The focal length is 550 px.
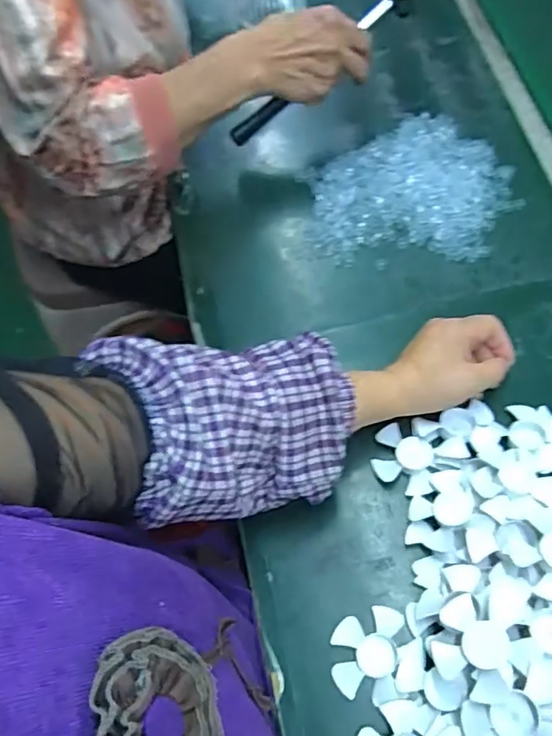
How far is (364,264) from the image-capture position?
59.7 cm

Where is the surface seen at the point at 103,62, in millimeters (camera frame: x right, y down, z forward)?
(-171, -307, 664)

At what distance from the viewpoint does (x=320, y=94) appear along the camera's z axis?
2.096 ft

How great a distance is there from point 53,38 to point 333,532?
489 millimetres

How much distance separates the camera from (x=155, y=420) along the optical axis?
0.330 meters

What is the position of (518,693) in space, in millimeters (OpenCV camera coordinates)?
(159, 214, 316)

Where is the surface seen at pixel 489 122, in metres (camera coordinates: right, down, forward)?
(0.258, -0.283, 0.681)

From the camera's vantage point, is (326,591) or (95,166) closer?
(326,591)

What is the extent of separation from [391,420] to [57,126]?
0.414 m

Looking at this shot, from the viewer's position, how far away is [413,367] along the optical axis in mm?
454

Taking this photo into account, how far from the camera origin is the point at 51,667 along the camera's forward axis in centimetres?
20.4

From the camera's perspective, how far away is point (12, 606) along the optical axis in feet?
0.673

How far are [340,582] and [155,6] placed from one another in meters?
0.639

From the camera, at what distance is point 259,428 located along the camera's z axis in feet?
1.210

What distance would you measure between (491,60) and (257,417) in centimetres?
65.2

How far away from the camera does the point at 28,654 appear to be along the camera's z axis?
0.655 feet

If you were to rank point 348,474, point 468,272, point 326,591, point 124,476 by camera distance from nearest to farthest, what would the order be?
point 124,476 < point 326,591 < point 348,474 < point 468,272

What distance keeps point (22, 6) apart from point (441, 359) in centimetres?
44.9

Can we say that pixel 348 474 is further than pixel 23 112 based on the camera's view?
No

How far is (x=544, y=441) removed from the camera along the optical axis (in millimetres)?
449

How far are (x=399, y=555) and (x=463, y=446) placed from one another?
111 millimetres

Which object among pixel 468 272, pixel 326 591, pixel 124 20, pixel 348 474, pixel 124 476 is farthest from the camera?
pixel 124 20

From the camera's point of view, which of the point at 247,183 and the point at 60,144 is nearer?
the point at 60,144
